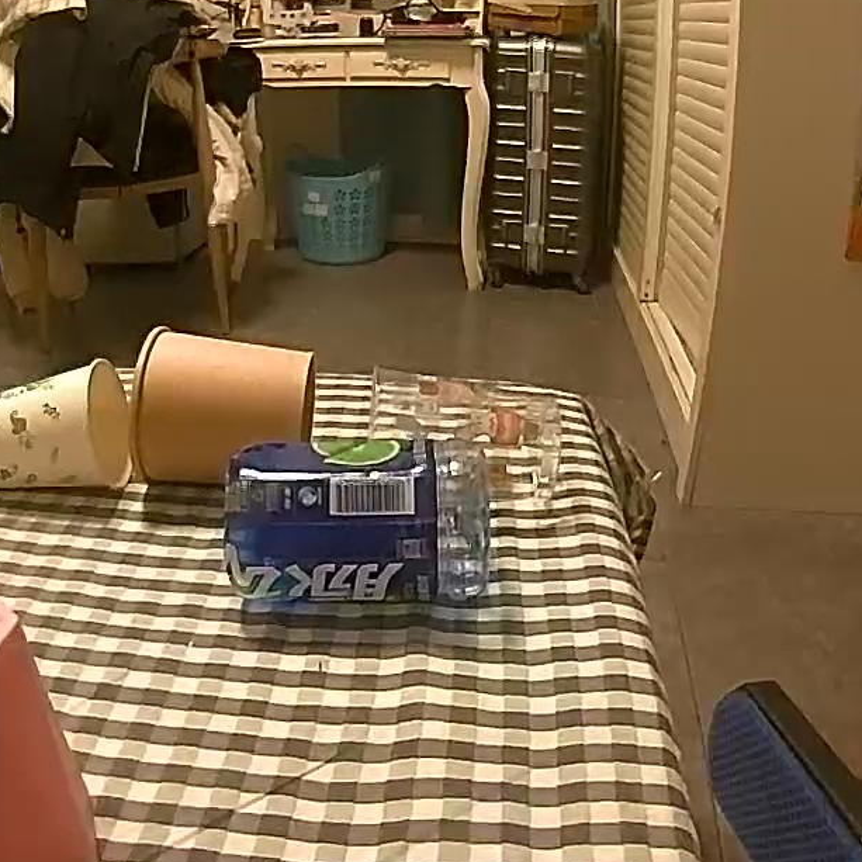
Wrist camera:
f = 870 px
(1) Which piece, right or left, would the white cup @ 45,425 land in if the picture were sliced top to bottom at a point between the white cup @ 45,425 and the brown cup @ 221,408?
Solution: left
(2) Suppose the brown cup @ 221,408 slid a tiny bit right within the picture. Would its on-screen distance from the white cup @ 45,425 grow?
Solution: yes
